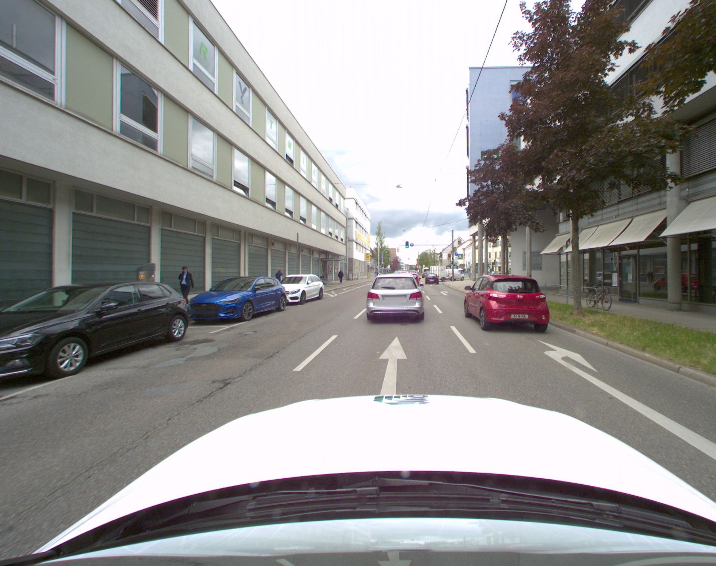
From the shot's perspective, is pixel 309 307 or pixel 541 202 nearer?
pixel 541 202

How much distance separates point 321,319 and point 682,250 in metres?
13.3

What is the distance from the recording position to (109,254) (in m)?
11.8

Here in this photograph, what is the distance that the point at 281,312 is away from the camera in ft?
44.0

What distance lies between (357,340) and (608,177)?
28.3 feet

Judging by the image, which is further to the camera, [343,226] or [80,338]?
[343,226]

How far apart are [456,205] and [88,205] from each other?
1820cm

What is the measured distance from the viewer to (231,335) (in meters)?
8.83

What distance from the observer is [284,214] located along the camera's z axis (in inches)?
969

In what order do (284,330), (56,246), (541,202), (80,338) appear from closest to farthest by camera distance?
(80,338)
(284,330)
(56,246)
(541,202)

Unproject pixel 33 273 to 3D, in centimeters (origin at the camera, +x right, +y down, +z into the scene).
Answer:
(-833, -26, 970)

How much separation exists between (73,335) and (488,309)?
807cm

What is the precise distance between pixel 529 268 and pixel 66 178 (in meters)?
27.1

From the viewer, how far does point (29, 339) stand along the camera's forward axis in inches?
220

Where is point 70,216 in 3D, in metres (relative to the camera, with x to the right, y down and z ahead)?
(-8.11, -1.89, 10.46)

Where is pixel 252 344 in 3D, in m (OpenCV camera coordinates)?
(-2.20, 1.29, 7.46)

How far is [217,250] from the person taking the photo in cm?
1788

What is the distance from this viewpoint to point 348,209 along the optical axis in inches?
2130

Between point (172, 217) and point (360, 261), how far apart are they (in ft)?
158

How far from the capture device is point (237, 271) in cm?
2007

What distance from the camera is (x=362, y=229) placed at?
65.5m

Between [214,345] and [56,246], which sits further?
[56,246]

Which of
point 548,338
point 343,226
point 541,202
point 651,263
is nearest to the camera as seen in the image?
point 548,338
